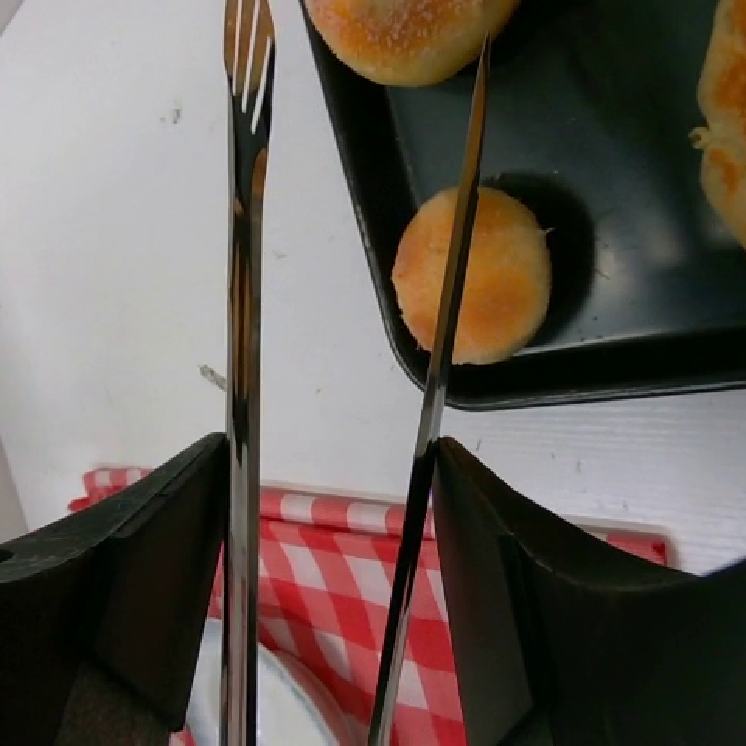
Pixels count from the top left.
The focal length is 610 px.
Q1. tcp to the small round roll at pixel column 487, row 277 along the approach axis, how far
In centimetres, please.
A1. About 8.1 centimeters

Q2. How much farther forward along the gripper's pointing direction is the black tray at pixel column 620, row 94 than the fingertips, in centimetres?
A2. About 12.2 centimeters

Q3. how far left-right is the black tray at pixel column 620, row 94 relative to the hand
In centimetres, please.
A3. Right: 9.5 centimeters

Q4. Figure out whether the small round roll at pixel column 487, row 277 lies left or right of the hand.
A4. Right

